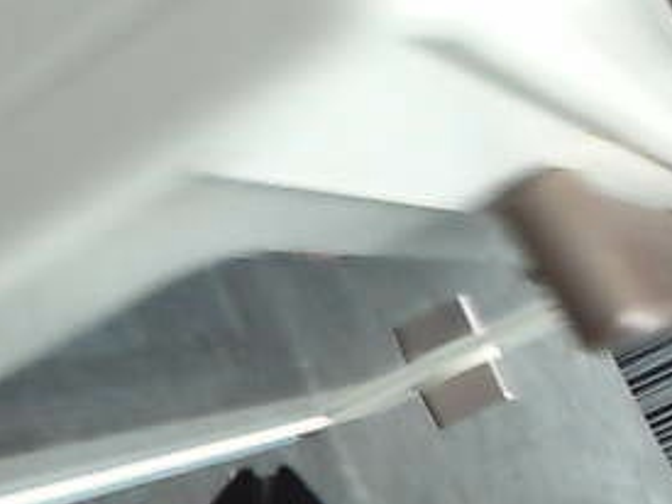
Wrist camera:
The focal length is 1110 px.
Check: the point at (196,485) nearer than 70 cm to camera?
Answer: Yes.
Depth to the point at (595,89), please. In cm, please. Reply in plain English.
Answer: The camera is 13.3 cm from the point at (595,89).
Which is further into the scene, the point at (482,431) or the point at (604,419)? Reply in plain English.
Answer: the point at (604,419)
Tell me the distance from the camera to the point at (57,201). In cm, please. Reply in plain English.
Answer: Looks like 10.0 cm.
Is the point at (177,35) out past 15 cm from the camera?
Answer: No.
